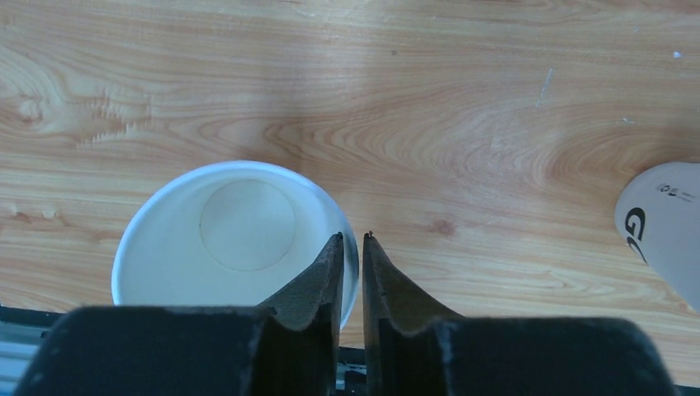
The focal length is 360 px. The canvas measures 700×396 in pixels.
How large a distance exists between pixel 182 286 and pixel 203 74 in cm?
13.1

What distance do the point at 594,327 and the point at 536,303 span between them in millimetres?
262

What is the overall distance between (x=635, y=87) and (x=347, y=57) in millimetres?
168

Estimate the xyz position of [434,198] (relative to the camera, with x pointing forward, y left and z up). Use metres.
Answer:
(0.236, -0.052, 0.002)

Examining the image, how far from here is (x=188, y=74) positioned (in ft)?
0.709

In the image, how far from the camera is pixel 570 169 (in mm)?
224

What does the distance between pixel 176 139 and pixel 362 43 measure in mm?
134

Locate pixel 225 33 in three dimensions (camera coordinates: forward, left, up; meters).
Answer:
(0.206, 0.076, 0.098)

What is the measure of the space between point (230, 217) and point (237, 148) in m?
0.071

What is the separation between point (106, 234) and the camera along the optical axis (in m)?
0.262

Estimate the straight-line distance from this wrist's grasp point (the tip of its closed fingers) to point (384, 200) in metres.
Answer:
0.094

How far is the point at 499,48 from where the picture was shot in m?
0.201

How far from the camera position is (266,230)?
185 mm

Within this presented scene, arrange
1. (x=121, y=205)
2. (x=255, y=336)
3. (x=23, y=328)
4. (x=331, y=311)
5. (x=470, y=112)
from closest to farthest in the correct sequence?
1. (x=255, y=336)
2. (x=331, y=311)
3. (x=470, y=112)
4. (x=121, y=205)
5. (x=23, y=328)

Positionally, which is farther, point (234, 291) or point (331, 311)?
point (234, 291)

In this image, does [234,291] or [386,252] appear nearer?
[234,291]

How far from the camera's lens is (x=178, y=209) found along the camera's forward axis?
0.488ft

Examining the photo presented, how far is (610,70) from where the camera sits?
202 millimetres

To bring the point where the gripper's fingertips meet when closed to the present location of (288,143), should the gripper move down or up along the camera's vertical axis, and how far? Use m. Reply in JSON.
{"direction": "up", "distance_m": 0.055}

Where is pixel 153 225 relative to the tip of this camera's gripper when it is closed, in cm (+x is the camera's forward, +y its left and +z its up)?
(-1.4, 7.6, 0.8)

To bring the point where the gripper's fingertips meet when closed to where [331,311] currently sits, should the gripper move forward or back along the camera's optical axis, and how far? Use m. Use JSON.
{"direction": "back", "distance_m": 0.074}

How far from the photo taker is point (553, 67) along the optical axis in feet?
0.665

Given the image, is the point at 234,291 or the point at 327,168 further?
the point at 327,168

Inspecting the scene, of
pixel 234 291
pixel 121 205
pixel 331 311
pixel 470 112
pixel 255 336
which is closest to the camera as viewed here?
pixel 255 336

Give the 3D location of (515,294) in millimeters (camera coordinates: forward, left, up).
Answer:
(260, -116, -68)

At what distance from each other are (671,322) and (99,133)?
0.425 metres

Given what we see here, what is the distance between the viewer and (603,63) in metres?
0.201
